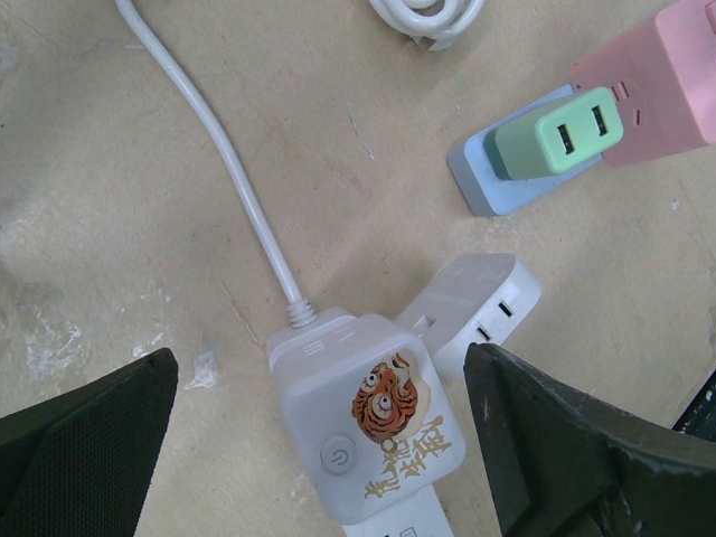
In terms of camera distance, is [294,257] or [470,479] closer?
[294,257]

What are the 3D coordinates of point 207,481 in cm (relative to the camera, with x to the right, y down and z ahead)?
(-7.8, 11.0, 24.5)

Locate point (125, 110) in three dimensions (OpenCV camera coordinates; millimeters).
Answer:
(-113, -77, 231)

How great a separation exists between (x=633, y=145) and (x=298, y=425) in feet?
0.667

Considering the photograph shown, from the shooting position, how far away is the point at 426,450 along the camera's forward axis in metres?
0.171

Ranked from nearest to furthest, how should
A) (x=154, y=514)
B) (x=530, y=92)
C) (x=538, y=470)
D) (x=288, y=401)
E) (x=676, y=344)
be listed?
(x=538, y=470) → (x=288, y=401) → (x=154, y=514) → (x=530, y=92) → (x=676, y=344)

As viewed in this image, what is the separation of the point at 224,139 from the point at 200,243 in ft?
0.173

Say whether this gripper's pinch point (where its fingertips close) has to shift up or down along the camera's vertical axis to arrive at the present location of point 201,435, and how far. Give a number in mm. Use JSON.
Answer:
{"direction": "down", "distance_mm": 60}

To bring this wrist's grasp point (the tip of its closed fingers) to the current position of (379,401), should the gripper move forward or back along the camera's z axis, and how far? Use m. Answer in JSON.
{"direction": "forward", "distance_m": 0.018}

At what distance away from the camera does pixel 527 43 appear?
0.275 m

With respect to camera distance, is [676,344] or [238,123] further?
[676,344]

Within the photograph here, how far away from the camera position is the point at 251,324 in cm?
24.8

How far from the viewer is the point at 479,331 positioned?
18.1cm

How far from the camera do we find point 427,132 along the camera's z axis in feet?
0.867

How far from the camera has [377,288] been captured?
0.261m

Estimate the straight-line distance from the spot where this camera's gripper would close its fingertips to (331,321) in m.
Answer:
0.079

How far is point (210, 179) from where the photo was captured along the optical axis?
241 mm

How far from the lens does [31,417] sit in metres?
0.087

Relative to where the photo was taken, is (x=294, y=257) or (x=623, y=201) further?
(x=623, y=201)

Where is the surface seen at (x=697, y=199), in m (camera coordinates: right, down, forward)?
(0.214, -0.043, 0.303)

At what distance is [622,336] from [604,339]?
13 mm

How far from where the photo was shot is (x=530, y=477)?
9.9 centimetres

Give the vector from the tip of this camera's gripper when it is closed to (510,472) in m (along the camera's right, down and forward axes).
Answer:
(0.044, 0.022, -0.038)

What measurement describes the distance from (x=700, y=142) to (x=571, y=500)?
0.185m

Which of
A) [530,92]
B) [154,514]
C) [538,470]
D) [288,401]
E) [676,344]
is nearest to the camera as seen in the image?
[538,470]

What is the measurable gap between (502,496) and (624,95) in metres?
0.194

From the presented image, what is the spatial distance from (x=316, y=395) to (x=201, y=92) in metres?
0.164
